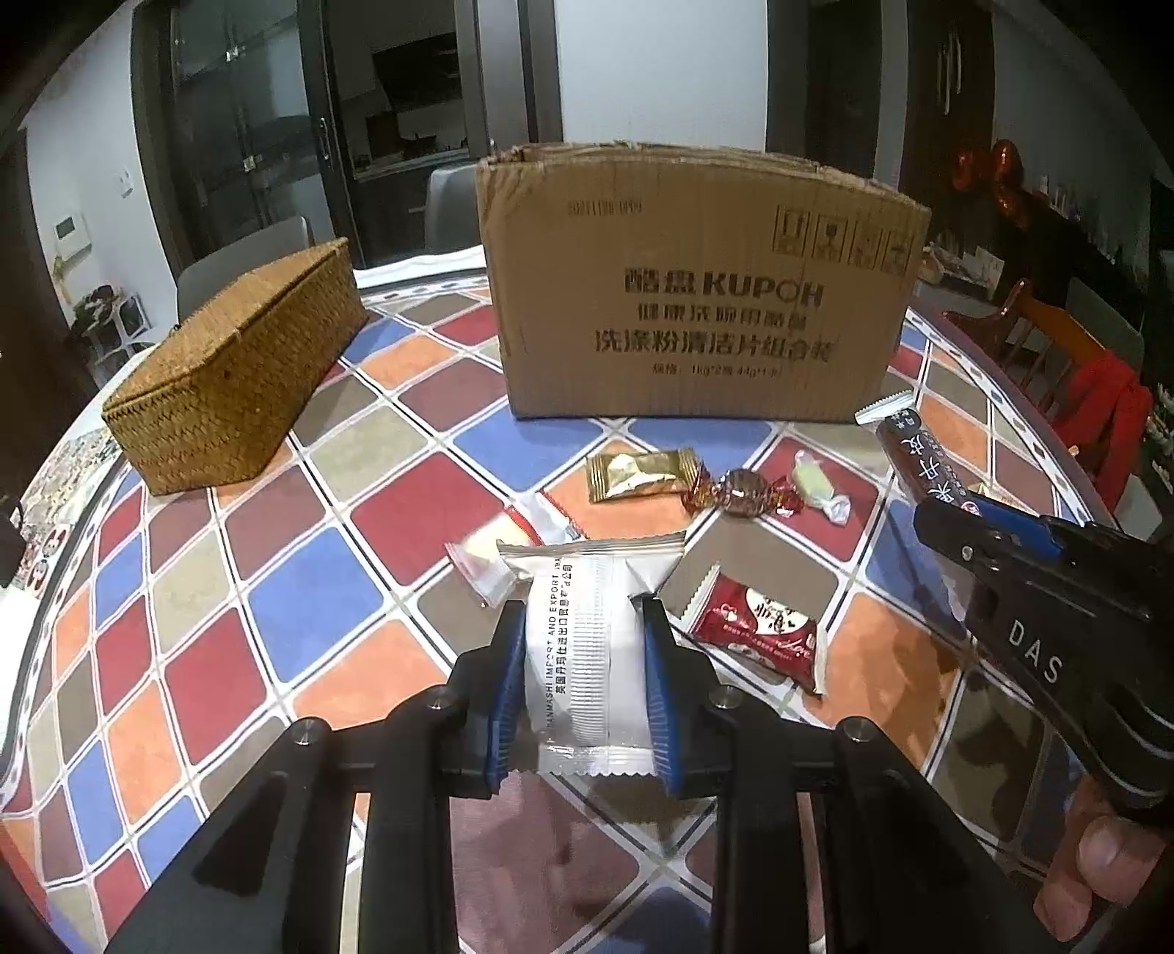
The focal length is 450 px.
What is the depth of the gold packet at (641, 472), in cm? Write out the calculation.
True span: about 5.7 cm
Opposite edges: (588, 479), (698, 465)
Span in pixels = sqrt((698 - 588)^2 + (479 - 465)^2) = 111 px
Distance = focal length * true span / span in pixels = 450 * 5.7 / 111 = 23.1 cm
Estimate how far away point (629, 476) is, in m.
0.22
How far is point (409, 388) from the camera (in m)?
0.31
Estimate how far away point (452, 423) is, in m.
0.27
